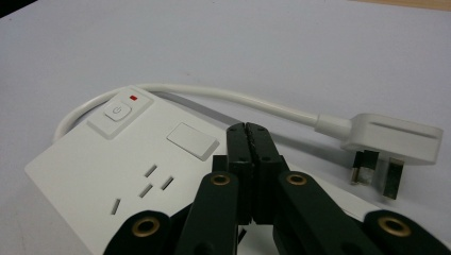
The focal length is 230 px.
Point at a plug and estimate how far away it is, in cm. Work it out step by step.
Position in the image: (397, 140)
Endpoints: (367, 184), (382, 115)
Size in pixels = √((382 − 367)² + (184 − 115)²) = 71 px
True size ≈ 3.5 cm
Distance from the camera = focal length × true size ÷ size in pixels = 230 × 3.5 ÷ 71 = 11.3 cm
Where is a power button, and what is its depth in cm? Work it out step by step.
Position in the image: (118, 109)
Endpoints: (110, 118), (122, 103)
Size in pixels = √((122 − 110)² + (118 − 103)²) = 19 px
True size ≈ 1.2 cm
Distance from the camera = focal length × true size ÷ size in pixels = 230 × 1.2 ÷ 19 = 14.5 cm
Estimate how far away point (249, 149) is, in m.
0.09
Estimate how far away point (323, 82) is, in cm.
18.0
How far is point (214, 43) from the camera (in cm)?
23.5
